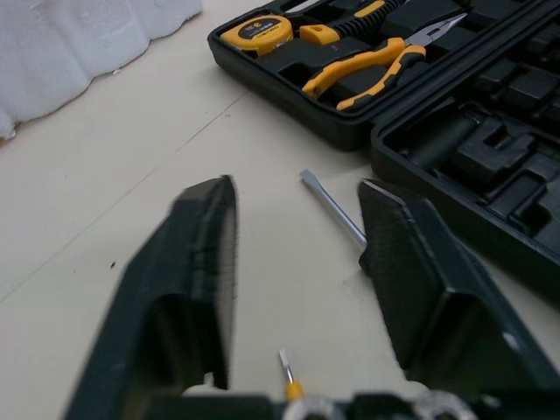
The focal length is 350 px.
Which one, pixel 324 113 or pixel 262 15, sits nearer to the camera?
pixel 324 113

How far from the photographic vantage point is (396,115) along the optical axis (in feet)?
0.699

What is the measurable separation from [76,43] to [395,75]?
302 millimetres

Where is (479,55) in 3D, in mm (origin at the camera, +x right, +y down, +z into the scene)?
(139, -107, 235)

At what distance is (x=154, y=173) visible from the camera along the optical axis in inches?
10.94

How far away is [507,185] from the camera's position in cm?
18.9

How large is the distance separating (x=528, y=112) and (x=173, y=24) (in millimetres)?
389

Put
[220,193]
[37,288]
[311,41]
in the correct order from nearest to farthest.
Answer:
[220,193] → [37,288] → [311,41]

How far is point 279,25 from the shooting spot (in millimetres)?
292

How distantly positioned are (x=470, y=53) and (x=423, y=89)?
0.053 meters

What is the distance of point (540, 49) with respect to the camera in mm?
240

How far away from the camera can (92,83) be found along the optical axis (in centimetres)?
39.4

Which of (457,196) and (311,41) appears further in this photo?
(311,41)

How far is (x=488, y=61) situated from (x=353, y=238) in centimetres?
16.2

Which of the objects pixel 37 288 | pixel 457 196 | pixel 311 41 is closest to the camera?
pixel 457 196

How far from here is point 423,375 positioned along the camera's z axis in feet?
0.229

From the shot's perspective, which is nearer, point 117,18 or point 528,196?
point 528,196

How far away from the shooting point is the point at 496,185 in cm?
19.0

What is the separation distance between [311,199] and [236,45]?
0.529 ft

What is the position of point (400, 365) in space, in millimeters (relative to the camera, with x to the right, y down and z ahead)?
(26, 34, 74)

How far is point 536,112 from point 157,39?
0.425 meters

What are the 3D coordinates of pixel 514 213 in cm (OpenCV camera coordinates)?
(12.3, 0.3, 17.7)

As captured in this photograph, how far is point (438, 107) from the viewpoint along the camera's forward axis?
221 millimetres
